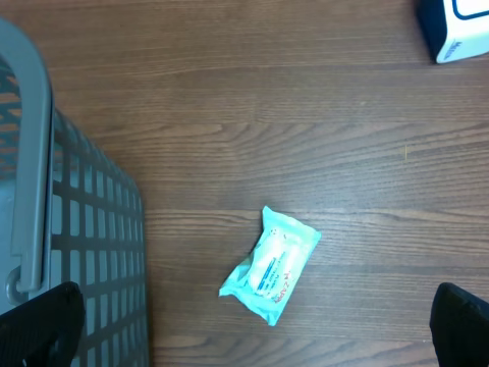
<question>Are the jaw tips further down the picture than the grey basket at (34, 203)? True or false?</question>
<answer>True.</answer>
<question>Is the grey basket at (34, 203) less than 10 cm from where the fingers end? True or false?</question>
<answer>false</answer>
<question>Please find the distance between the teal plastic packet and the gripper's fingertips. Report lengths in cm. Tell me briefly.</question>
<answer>Roughly 31.4 cm.</answer>
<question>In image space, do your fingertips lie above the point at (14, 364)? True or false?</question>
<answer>True.</answer>
